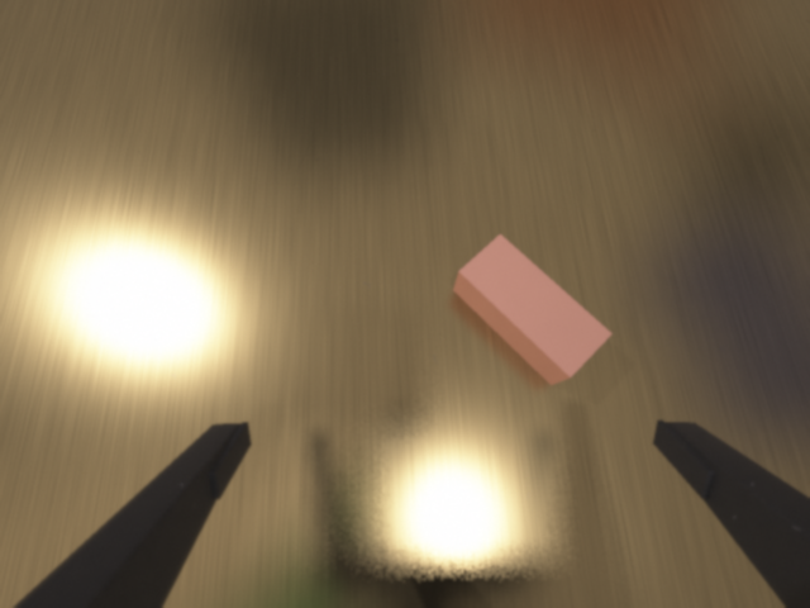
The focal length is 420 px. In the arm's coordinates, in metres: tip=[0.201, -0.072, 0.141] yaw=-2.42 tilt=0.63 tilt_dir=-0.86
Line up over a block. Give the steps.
Block: pixel (529, 310)
Going straight down, the gripper lands at: (437, 434)
Error right in the picture ≈ 0.033 m
Error up in the picture ≈ 0.043 m
Picture right, in the arm's axes = (cos(yaw), sin(yaw)) = (cos(-2.42), sin(-2.42)) = (-0.751, -0.661)
Picture up, in the arm's axes = (-sin(yaw), cos(yaw)) = (0.661, -0.751)
Move = error right * picture right + error up * picture up = 0.033 * (-0.751, -0.661) + 0.043 * (0.661, -0.751) = (0.004, -0.054) m
Target = tip + move = (0.201, -0.072) + (0.004, -0.054) = (0.205, -0.126) m
Length of the move = sqrt(0.004^2 + (-0.054)^2) = 0.054 m
Lined up to begin with (within 0.02 m)? 0.054 >= 0.02, so no
